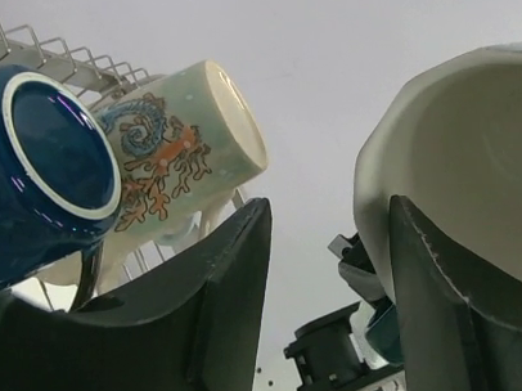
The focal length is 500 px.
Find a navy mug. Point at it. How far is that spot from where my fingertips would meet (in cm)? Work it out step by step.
Where the fingertips would meet: at (327, 208), depth ≈ 14.9 cm
Navy mug: at (13, 175), depth ≈ 17.6 cm
Ahead = object depth - fingertip depth = 17.6 - 14.9 = 2.7 cm
Right of the fingertips ≈ -11.1 cm
Down from the fingertips ≈ -0.8 cm
Distance = sqrt(ahead^2 + right^2 + down^2) = sqrt(2.7^2 + (-11.1)^2 + (-0.8)^2) = 11.5 cm
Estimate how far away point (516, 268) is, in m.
0.169
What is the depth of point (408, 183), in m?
0.162
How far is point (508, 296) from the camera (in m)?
0.076
